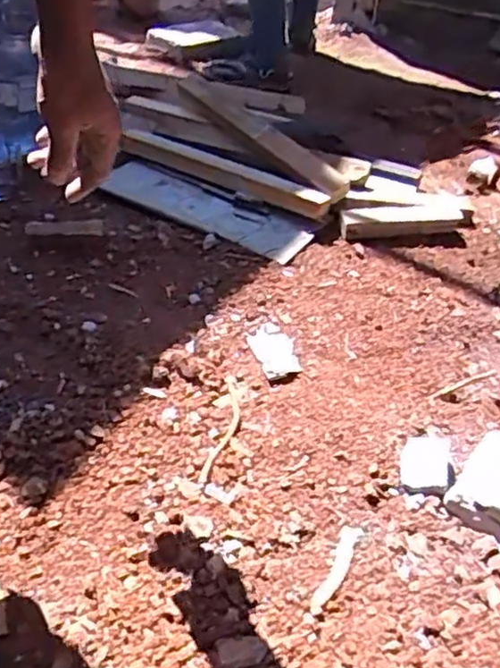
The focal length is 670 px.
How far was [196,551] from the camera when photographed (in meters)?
0.767

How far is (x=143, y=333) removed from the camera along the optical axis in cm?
103.8

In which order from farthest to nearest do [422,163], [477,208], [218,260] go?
[422,163]
[477,208]
[218,260]

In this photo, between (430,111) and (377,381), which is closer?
(377,381)

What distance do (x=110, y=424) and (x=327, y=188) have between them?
0.679 meters

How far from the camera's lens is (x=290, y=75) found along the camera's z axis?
2011 millimetres

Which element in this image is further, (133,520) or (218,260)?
(218,260)

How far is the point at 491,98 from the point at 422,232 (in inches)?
33.46

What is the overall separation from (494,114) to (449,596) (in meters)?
1.535

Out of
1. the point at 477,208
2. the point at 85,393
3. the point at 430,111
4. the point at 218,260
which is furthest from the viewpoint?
the point at 430,111

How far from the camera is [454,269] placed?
1283 mm

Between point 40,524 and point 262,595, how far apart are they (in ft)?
0.886

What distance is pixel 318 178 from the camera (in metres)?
1.335

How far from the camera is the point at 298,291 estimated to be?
3.879 ft

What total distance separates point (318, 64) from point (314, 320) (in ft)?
4.448

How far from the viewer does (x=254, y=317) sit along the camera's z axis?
1.092m

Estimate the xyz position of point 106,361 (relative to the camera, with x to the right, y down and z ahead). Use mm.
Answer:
(-209, 40, 967)

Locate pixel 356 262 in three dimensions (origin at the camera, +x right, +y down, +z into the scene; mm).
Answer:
(199, -134, 1261)

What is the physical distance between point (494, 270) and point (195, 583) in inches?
33.17

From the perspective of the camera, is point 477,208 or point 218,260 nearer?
point 218,260

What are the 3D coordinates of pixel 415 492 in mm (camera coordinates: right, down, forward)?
(206, 197, 844)

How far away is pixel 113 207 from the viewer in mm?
1340

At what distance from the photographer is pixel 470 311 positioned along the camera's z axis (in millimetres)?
1157
